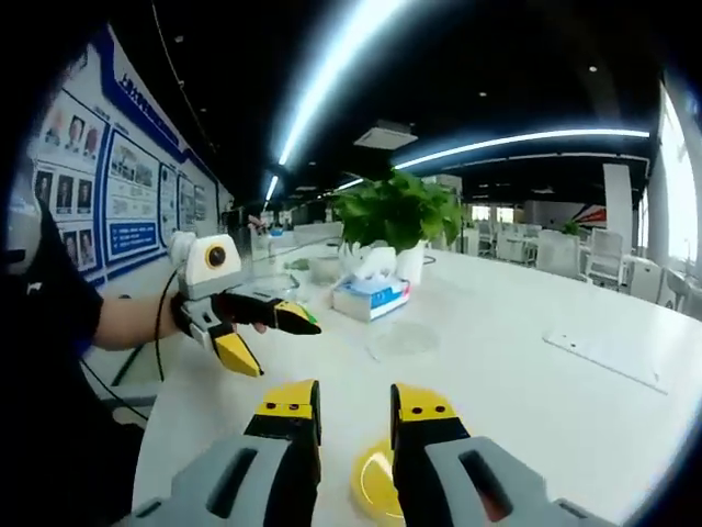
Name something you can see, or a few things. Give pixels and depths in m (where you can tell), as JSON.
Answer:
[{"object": "potted plant", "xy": [400, 214], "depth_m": 0.535}, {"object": "dish", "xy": [371, 483]}, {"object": "lid", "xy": [404, 340], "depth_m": 0.350}, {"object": "thin strip", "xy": [609, 360]}, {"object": "tissue box", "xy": [371, 296], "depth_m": 0.412}]

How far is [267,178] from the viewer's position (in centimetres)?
541.0

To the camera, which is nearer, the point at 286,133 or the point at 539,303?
the point at 539,303

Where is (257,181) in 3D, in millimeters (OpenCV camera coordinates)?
(-2774, -2356, 5439)

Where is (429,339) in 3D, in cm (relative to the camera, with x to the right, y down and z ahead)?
(10.8, 11.1, 34.8)

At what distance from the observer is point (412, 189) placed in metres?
0.508

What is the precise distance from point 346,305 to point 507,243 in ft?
14.078

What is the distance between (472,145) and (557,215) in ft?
7.254

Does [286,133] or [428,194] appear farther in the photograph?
[286,133]

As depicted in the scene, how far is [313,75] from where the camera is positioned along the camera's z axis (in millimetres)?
2039

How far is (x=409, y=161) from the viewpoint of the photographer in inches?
190.92

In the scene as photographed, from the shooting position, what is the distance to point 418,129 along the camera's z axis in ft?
11.520

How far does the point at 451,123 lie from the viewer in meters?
3.144

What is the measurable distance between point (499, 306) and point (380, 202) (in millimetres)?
367

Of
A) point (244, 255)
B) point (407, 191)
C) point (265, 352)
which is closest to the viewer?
point (265, 352)

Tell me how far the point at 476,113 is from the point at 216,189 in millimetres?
6071

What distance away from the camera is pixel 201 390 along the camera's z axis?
211mm

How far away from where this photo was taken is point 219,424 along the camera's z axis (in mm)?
167
